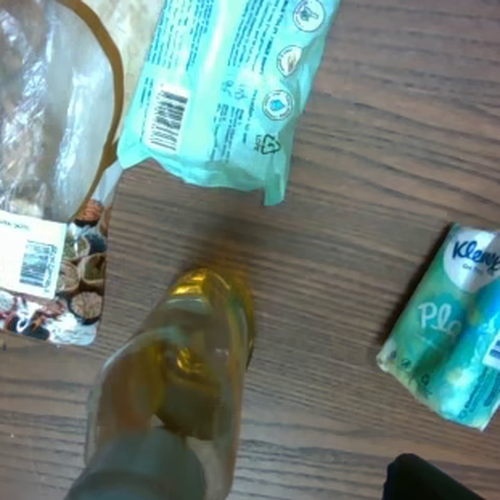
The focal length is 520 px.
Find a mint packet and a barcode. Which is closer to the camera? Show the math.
Mint packet: at (497, 288), depth ≈ 20.0 cm
Barcode: at (172, 95), depth ≈ 22.4 cm
Depths: 20.0 < 22.4
Closer to the camera: mint packet
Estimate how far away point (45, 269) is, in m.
0.246
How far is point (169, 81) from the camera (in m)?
0.222
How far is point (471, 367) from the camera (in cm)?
20.2
